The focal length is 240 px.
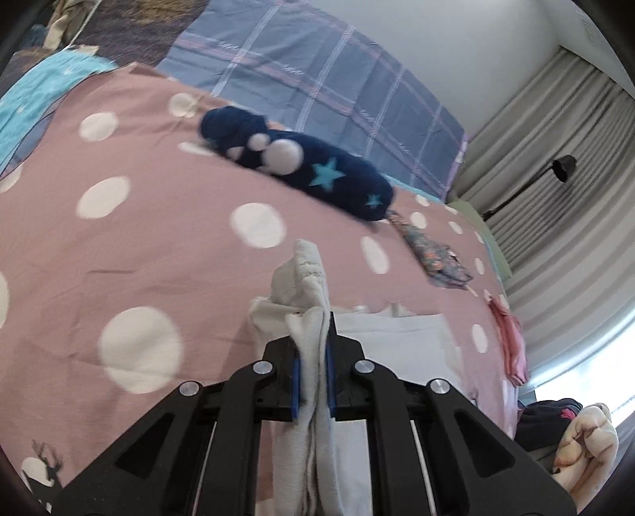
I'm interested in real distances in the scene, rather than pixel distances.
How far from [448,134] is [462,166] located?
1.435 feet

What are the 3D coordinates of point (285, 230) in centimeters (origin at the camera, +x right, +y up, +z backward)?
(-3.7, 3.5, -30.6)

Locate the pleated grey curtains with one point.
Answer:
(565, 106)

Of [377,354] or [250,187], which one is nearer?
[377,354]

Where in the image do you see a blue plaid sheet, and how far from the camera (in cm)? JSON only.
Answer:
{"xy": [318, 83], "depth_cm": 72.1}

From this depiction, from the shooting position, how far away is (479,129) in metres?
1.237

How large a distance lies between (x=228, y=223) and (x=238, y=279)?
7.2 cm

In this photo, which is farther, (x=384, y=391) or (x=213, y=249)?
(x=213, y=249)

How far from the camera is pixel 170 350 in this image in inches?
6.08

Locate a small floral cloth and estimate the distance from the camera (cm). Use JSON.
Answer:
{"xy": [436, 257], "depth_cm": 46.4}

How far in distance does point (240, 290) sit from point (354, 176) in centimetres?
27.2

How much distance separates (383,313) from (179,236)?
0.266m

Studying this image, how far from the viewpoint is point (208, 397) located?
0.222ft

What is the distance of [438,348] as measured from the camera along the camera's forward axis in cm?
33.6

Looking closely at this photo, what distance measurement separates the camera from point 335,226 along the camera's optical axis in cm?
37.6

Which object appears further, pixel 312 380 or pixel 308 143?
pixel 308 143

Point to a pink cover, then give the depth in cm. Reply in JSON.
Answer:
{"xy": [166, 247], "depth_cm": 20.3}

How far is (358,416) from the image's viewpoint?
2.50 inches

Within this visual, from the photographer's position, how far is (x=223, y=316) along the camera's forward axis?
0.650 feet

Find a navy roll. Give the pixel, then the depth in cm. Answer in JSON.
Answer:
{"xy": [302, 167], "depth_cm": 37.2}

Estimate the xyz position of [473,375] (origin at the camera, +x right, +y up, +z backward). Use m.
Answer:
(0.316, -0.233, -0.368)

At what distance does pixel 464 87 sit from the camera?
965 millimetres
